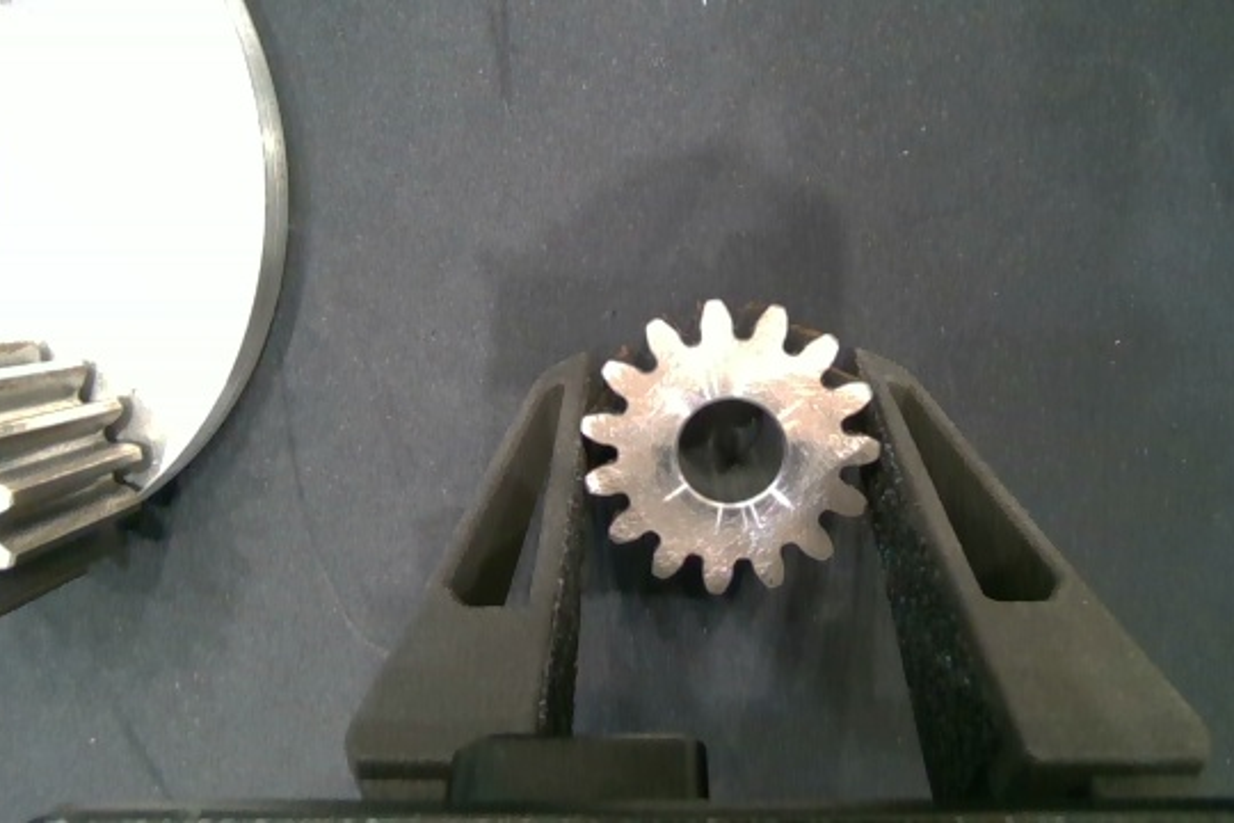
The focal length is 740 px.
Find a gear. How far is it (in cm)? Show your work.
Pixel: (727, 437)
Opposite edges: (713, 300), (744, 559)
Apparent span = √((744 − 713)² + (559 − 300)²) = 261 px
Real span ≈ 3.8 cm
Depth = focal length × real span / apparent span = 740 × 3.8 / 261 = 10.8 cm
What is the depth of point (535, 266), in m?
0.12
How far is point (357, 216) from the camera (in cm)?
12.4
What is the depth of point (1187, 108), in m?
0.12
